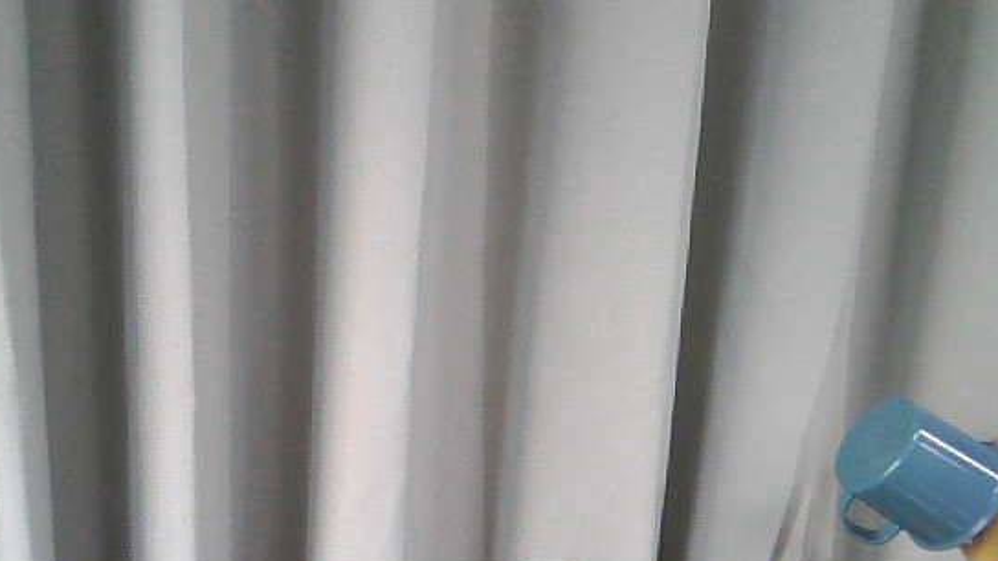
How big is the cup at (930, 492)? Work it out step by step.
Actual size ≈ 9.8 cm
Edge pixels: (841, 447), (988, 522)
Apparent size = √((988 − 841)² + (522 − 447)²) = 165 px
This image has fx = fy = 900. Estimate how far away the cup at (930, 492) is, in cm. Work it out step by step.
Distance = focal length × actual size / apparent size = 900 × 9.8 / 165 = 53.5 cm
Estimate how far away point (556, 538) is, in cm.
62.0
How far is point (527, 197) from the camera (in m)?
0.57
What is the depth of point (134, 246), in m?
0.49
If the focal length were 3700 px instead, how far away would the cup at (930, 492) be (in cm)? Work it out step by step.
Distance = focal length × actual size / apparent size = 3700 × 9.8 / 165 = 219.8 cm
